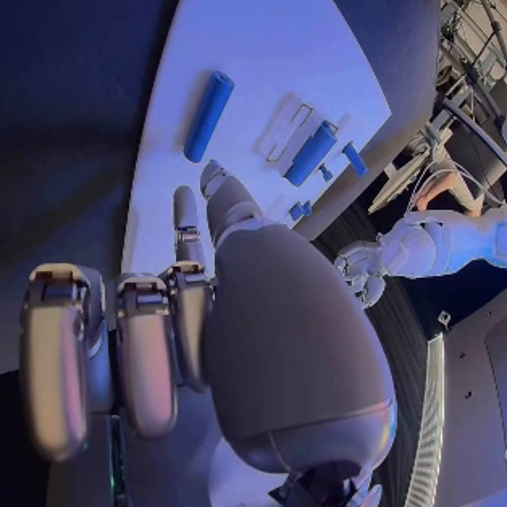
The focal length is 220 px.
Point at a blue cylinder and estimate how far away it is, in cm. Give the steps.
Position in the image: (220, 86)
Edges: (190, 160), (224, 75)
Size in pixels = √((224 - 190)² + (160 - 75)²) = 92 px
Actual size ≈ 5.0 cm
Distance from the camera = focal length · actual size / size in pixels = 220 · 5.0 / 92 = 12.0 cm
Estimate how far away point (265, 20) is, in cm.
10.1
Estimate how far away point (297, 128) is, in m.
0.182
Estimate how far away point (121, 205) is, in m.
0.162
